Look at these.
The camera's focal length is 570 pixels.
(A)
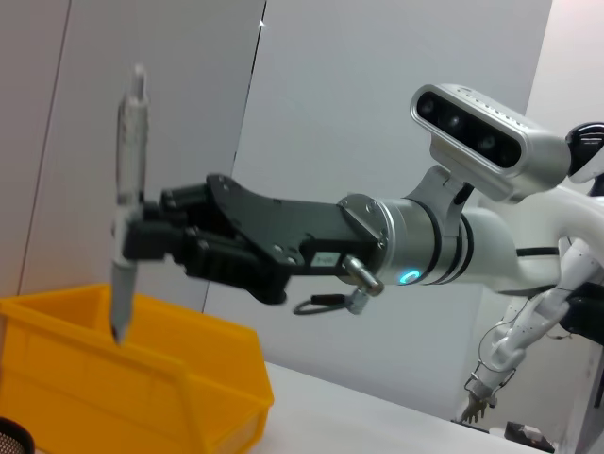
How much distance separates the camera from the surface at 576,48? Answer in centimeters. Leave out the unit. 228.7
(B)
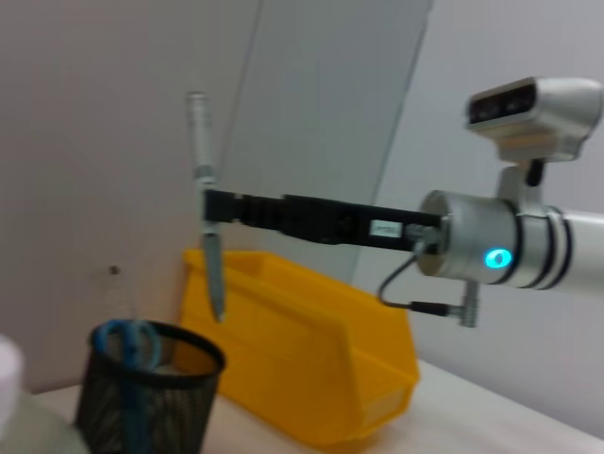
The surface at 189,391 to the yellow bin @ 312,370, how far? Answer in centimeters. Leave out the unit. 17.9
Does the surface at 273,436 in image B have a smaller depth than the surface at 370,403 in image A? Yes.
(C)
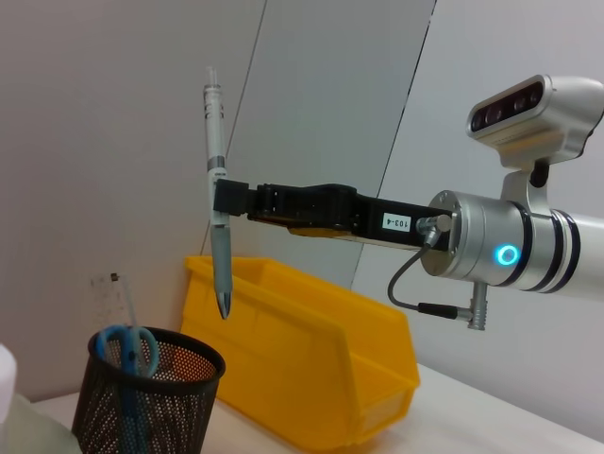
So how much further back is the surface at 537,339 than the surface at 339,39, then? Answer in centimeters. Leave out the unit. 11.7
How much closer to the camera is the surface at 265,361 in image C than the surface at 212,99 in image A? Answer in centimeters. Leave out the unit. 26.8
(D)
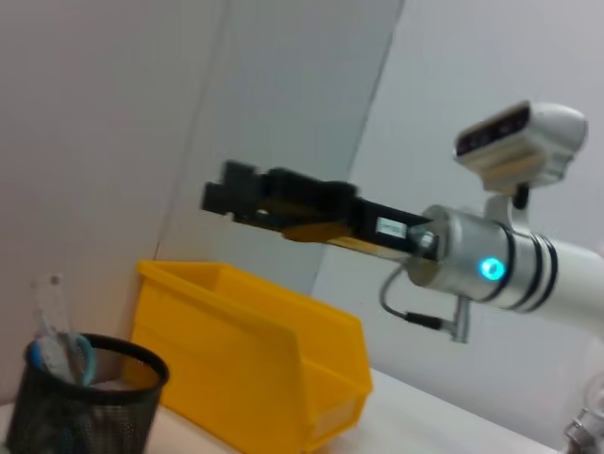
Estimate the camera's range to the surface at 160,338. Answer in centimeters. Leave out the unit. 53.8
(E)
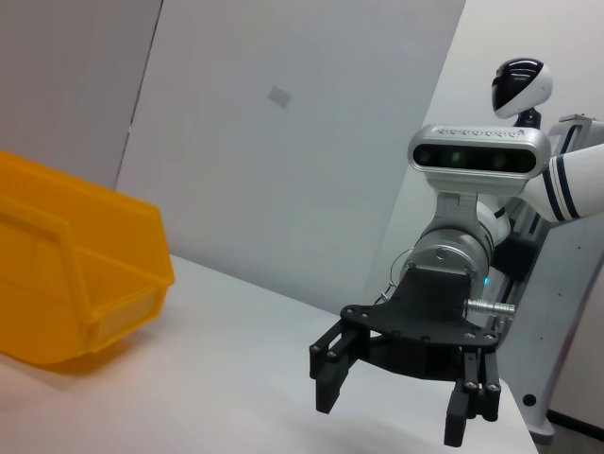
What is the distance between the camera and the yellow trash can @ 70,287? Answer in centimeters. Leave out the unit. 40.5
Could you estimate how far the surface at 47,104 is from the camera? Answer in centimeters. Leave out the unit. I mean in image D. 42.3
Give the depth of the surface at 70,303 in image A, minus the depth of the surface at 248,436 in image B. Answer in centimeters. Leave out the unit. 7.9
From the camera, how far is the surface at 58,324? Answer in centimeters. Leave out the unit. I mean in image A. 46.5
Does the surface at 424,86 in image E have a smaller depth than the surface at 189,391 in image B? No.
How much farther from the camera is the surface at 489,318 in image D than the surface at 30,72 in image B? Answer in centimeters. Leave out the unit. 43.8
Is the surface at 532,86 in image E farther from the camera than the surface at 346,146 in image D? Yes.
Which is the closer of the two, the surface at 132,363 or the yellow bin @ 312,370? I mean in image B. surface at 132,363
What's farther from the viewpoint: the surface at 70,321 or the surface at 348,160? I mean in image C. surface at 348,160
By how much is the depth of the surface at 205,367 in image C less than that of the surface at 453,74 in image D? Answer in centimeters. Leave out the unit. 48.7
